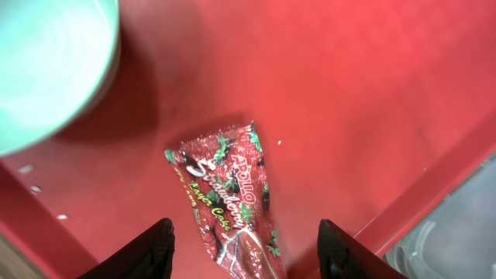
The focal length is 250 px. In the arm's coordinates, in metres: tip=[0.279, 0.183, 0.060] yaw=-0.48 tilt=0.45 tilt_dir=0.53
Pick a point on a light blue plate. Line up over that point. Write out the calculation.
Light blue plate: at (59, 33)
Where the gripper would land: (222, 191)
Error right in the image ≈ -0.088 m
Error up in the image ≈ 0.089 m
Image right, in the arm's axes = (cos(yaw), sin(yaw)) = (cos(-0.48), sin(-0.48)) = (0.887, -0.462)
Image up, in the arm's axes = (-sin(yaw), cos(yaw)) = (0.462, 0.887)
Move = error right × image right + error up × image up = -0.088 × (0.887, -0.462) + 0.089 × (0.462, 0.887) = (-0.037, 0.120) m
Goal = tip + move = (0.279, 0.183) + (-0.037, 0.120) = (0.242, 0.303) m
Distance to move = √((-0.037)² + 0.120²) = 0.126 m
Lined up before moving (within 0.02 m)? 0.126 ≥ 0.02, so no
